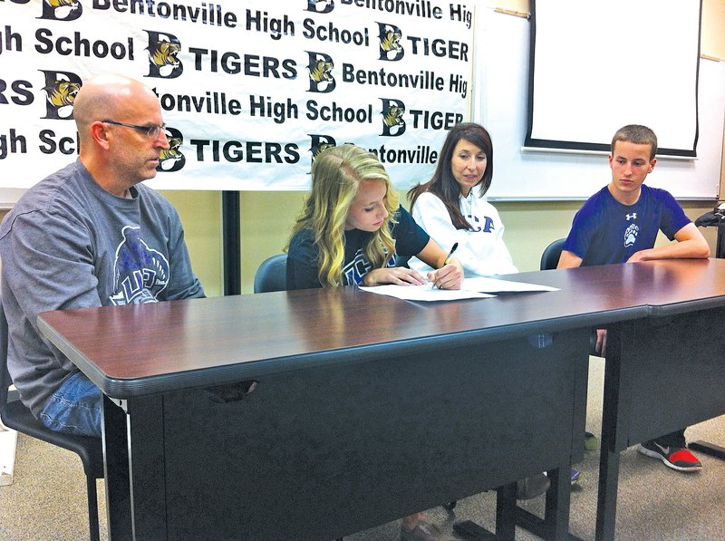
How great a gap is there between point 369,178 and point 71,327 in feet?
2.76

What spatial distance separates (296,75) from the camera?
2537 millimetres

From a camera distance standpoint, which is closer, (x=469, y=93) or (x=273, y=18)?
(x=273, y=18)

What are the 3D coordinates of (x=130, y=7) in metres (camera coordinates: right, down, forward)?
(-0.78, -0.88, 2.20)

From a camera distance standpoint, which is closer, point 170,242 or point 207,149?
point 170,242

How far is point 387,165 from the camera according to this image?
2.84m

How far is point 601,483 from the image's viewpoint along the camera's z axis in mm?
1599

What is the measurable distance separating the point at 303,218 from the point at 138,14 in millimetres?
1030

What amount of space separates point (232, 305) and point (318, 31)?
5.24 ft

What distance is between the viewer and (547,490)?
1.52 metres

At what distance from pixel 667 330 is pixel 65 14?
6.67 ft

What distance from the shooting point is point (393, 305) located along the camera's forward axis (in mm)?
1340

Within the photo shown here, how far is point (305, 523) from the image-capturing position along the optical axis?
115 cm

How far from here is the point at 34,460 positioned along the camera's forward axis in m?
2.21

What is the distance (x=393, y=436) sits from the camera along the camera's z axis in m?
1.25

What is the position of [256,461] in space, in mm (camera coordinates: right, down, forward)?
(-176, 319, 1094)

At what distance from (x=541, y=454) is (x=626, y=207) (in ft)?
4.01

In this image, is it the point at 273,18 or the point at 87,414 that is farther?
the point at 273,18

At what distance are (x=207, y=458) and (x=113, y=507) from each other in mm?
168

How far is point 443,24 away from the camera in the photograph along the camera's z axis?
9.52ft

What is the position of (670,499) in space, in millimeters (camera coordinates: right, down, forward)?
(923, 688, 1965)

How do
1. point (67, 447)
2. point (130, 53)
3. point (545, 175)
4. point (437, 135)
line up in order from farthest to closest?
point (545, 175) → point (437, 135) → point (130, 53) → point (67, 447)

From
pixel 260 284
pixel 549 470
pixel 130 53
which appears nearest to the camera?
pixel 549 470
